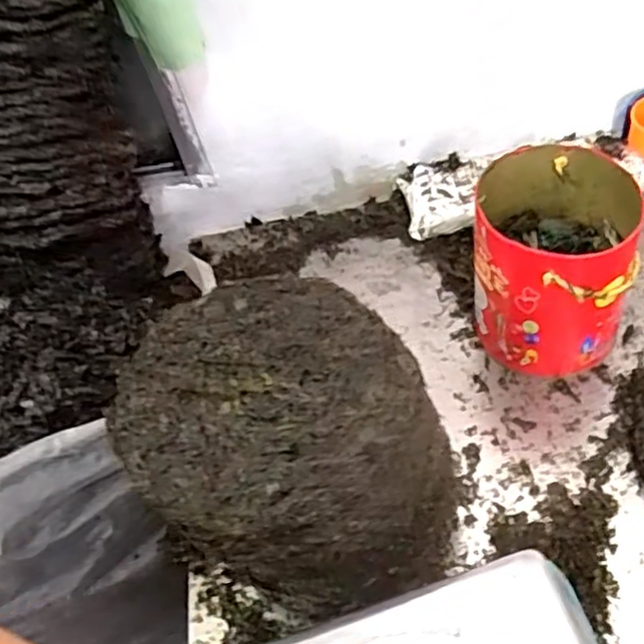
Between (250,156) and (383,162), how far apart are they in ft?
0.571

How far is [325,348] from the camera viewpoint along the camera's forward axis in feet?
1.639

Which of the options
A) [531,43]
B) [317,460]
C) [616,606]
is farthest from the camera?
[531,43]

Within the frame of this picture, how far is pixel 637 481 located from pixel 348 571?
31.8cm

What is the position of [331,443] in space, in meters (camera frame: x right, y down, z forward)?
(0.008, 0.078, 0.441)

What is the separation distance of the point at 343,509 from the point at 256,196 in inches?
24.22

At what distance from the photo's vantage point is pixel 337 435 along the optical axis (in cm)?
44.3

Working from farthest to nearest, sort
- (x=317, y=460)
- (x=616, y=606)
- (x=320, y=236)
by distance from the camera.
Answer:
(x=320, y=236) → (x=616, y=606) → (x=317, y=460)

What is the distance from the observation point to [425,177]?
3.098ft

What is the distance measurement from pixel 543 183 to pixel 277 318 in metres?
0.381

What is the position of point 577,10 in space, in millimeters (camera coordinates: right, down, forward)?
(310, -372, 827)

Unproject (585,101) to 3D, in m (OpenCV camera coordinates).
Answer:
(0.359, -0.296, 0.919)

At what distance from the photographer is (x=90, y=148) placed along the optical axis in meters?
0.703

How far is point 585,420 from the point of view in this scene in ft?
2.276

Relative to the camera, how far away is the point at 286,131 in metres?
0.952

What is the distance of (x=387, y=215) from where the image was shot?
0.949 m

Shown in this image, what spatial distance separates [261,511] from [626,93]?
77.8cm

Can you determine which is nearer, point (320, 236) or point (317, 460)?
point (317, 460)

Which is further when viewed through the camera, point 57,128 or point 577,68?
point 577,68

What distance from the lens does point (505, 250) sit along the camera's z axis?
2.122ft

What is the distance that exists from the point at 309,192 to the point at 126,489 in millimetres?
490

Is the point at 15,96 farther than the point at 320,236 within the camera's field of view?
No

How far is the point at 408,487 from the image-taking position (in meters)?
0.473
